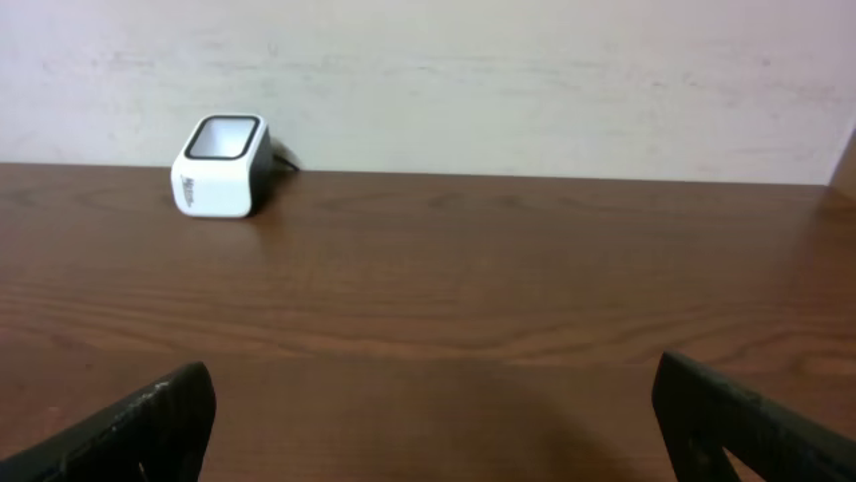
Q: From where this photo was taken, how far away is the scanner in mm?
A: approx. 466 millimetres
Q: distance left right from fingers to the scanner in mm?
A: left by 218 millimetres
